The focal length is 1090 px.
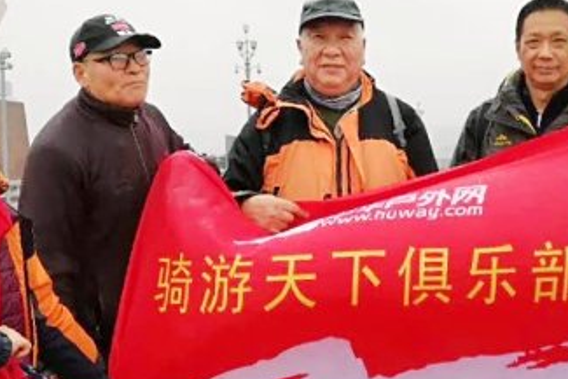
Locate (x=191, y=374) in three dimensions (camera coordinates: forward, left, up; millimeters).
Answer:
(3225, 271, -546)

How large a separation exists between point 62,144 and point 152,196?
1.03 feet

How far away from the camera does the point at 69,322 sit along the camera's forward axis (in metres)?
3.09

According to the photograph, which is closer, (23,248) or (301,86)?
(23,248)

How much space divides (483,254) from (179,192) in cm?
96

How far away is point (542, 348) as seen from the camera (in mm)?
3103

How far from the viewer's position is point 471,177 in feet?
10.8

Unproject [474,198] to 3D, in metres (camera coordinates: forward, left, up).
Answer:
(3.22, -0.57, -0.03)

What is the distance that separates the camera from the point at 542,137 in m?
3.28

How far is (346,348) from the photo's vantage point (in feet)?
10.4

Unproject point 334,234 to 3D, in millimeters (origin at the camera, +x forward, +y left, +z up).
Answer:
(3206, -150, -134)

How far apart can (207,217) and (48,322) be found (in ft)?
1.96

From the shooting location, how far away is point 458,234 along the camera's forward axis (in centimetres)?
315

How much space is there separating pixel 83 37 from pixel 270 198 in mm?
751

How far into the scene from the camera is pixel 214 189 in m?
3.42

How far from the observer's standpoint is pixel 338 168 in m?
3.44

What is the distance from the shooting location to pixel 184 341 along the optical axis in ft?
10.6

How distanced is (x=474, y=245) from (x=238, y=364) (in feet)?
2.54

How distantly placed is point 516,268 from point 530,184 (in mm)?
275
